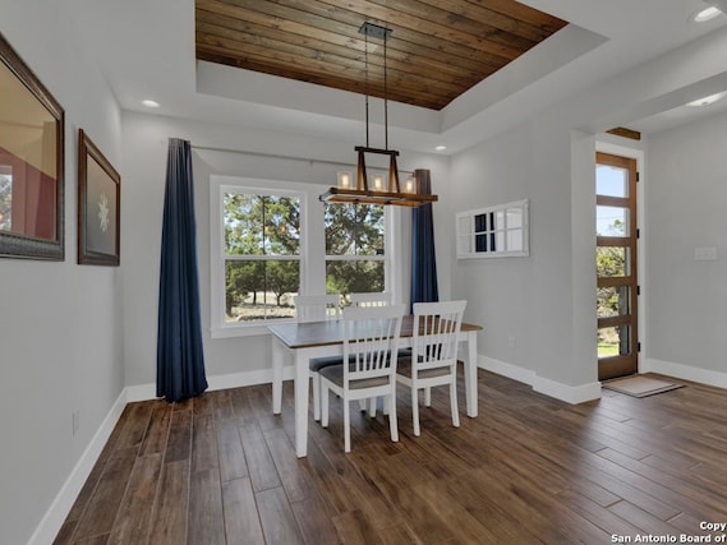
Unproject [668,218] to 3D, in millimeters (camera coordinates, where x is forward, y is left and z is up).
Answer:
(4114, -3292, 578)

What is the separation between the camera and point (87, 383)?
8.02 ft

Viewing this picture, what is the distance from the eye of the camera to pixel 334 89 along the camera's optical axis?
3.77 metres

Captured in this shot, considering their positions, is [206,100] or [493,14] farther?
[206,100]

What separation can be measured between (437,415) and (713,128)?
3880 mm

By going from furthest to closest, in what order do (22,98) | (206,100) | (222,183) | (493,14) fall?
1. (222,183)
2. (206,100)
3. (493,14)
4. (22,98)

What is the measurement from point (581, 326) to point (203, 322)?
3550 mm

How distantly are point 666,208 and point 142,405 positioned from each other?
5.60m

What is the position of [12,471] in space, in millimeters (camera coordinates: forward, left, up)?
(1492, 1297, -737)

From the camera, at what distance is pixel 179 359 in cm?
362

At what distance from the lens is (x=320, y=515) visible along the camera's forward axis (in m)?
1.95

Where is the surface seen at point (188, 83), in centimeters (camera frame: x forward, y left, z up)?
(312, 137, 149)

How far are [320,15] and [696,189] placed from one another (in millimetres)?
3985

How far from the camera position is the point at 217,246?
401 centimetres

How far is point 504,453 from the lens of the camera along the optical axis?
2517mm

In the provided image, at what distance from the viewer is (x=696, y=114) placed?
12.2 ft

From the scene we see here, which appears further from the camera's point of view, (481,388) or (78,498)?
(481,388)

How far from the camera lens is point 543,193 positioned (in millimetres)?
3640

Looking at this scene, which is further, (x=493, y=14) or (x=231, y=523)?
(x=493, y=14)

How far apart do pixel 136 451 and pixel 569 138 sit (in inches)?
162

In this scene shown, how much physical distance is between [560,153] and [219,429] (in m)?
3.66

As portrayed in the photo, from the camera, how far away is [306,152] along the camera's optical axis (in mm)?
4319

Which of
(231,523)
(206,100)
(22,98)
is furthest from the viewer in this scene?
(206,100)
